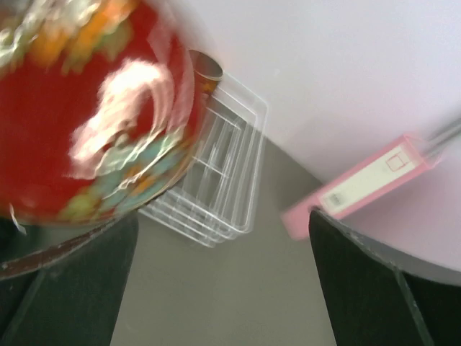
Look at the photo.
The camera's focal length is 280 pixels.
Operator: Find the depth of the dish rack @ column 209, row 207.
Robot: about 22.0 inches
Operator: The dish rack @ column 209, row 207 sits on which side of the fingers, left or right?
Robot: left
